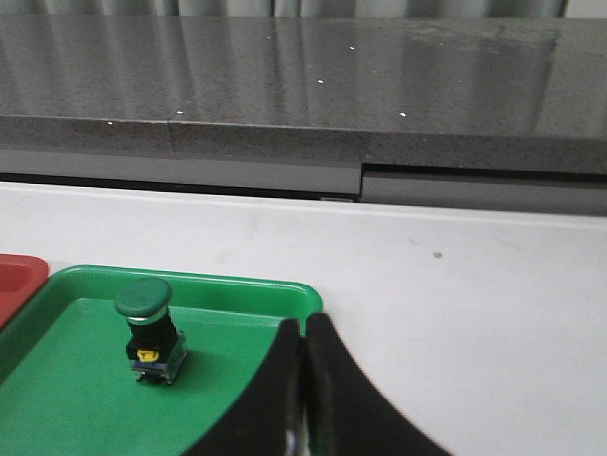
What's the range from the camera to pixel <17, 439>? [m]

0.334 m

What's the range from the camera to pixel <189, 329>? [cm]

41.9 cm

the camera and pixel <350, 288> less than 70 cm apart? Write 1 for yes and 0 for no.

1

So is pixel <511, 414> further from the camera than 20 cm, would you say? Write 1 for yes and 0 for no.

1

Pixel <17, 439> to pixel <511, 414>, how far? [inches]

13.3 in

